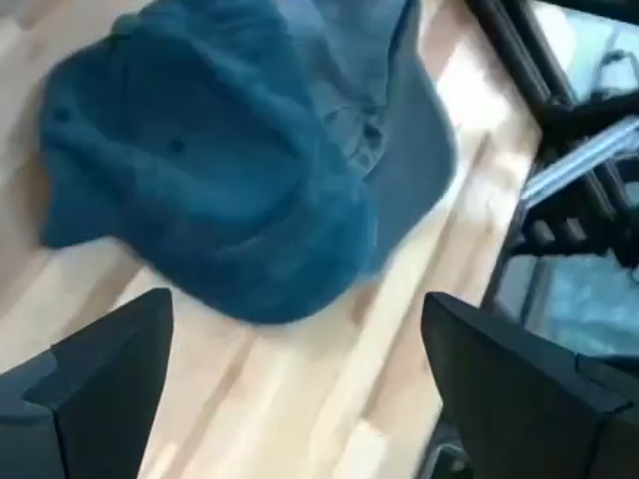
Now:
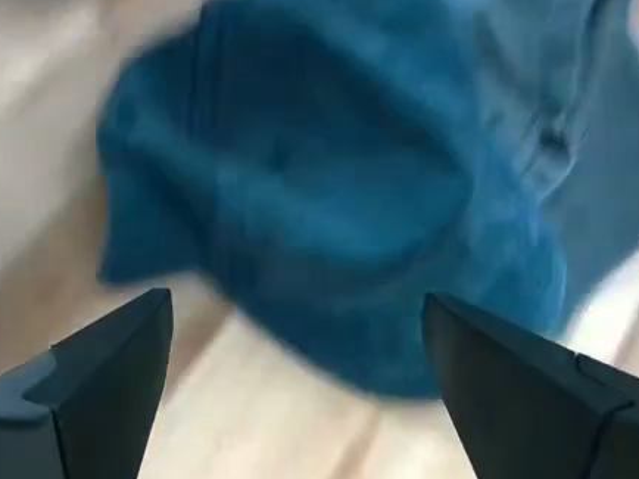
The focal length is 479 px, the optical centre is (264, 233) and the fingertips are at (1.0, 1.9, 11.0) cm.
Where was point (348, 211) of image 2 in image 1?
[227, 186]
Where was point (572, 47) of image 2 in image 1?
[382, 65]
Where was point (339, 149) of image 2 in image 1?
[220, 141]
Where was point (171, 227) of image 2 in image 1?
[99, 202]
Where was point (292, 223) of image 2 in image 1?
[188, 196]
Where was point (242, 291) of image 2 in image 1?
[151, 247]
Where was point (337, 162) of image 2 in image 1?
[219, 151]
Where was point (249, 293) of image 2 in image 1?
[156, 249]
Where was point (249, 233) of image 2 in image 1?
[158, 205]
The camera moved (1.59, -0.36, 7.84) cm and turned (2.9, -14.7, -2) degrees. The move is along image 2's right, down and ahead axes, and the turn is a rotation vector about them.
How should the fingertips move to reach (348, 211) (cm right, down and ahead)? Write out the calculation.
Same point in image 1: (227, 186)
Lens distortion: small
Without the rotation = (227, 186) rotated by (-2.9, 14.7, 2) degrees = (352, 211)
Disparity in x = 352 − 348 = 4 px, too small to triangulate
Estimated depth ≈ 19.1 cm
Right of the camera = (x − centre x) × depth ÷ focal length = (348 − 264) × 19.1 ÷ 479 = 3.3 cm
Down from the camera = (y − centre y) × depth ÷ focal length = (211 − 233) × 19.1 ÷ 479 = -0.9 cm
From the fingertips = (right, down, depth) − fingertips = (3.3, -0.9, 19.1) − (1.0, 1.9, 11.0) = (2.3, -2.8, 8.1) cm
Between the fingers? no
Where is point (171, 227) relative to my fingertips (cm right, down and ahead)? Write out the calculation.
Same point in image 1: (99, 202)
Lens distortion: small
Without the rotation = (99, 202) rotated by (-2.9, 14.7, 2) degrees = (229, 224)
Disparity in x = 229 − 171 = 58 px
Pixels from centre = 229 − 264 = -35 px
Depth = (focal length × move right − pixels from centre × move ahead) ÷ disparity = (479 × 1.59 − (-35) × 7.84) ÷ 58 = (761.61 − (-274.4)) ÷ 58 = 1036.01 ÷ 58 = 17.9 cm
Right of the camera = (x − centre x) × depth ÷ focal length = (171 − 264) × 17.9 ÷ 479 = -3.5 cm
Down from the camera = (y − centre y) × depth ÷ focal length = (227 − 233) × 17.9 ÷ 479 = -0.2 cm
From the fingertips = (right, down, depth) − fingertips = (-3.5, -0.2, 17.9) − (1.0, 1.9, 11.0) = (-4.5, -2.1, 6.9) cm
Between the fingers? no
